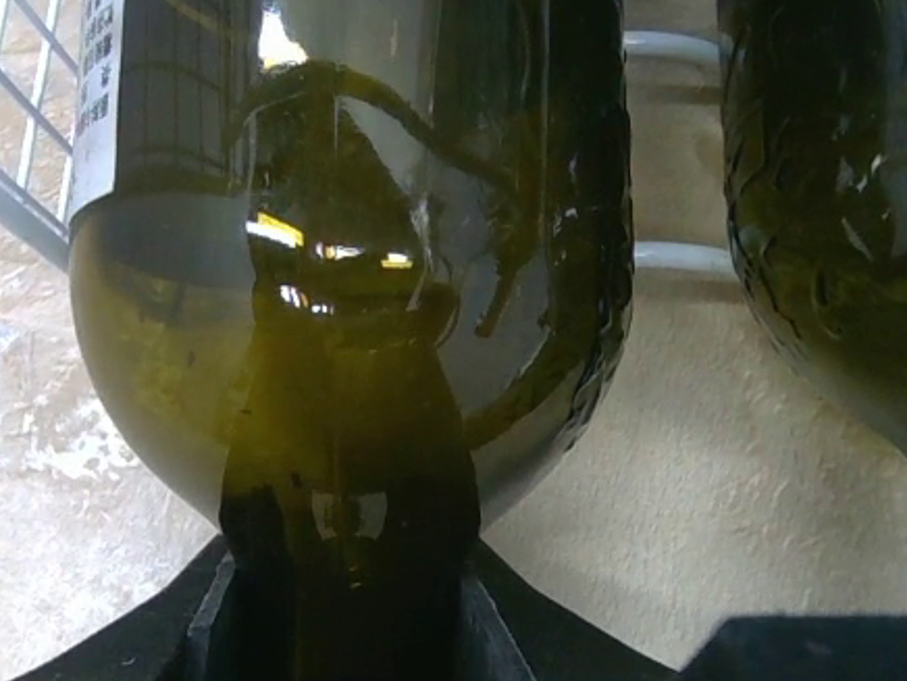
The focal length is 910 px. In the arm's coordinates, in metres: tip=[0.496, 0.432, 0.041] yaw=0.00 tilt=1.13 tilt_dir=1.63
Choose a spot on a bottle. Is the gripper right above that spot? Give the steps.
Bottle: pixel (350, 153)
Spot straight below the gripper: (349, 542)
Error right in the image ≈ 0.010 m
Error up in the image ≈ 0.030 m
Image right, in the arm's axes = (cos(yaw), sin(yaw)) = (cos(0.00), sin(0.00)) = (1.000, 0.000)
Image up, in the arm's axes = (-sin(yaw), cos(yaw)) = (0.000, 1.000)
Move = error right × image right + error up × image up = 0.010 × (1.000, 0.000) + 0.030 × (0.000, 1.000) = (0.010, 0.030) m
Target = tip + move = (0.496, 0.432) + (0.010, 0.030) = (0.506, 0.462) m
Length of the move = √(0.010² + 0.030²) = 0.032 m
Lined up (within 0.02 m)? 0.032 ≥ 0.02, so no
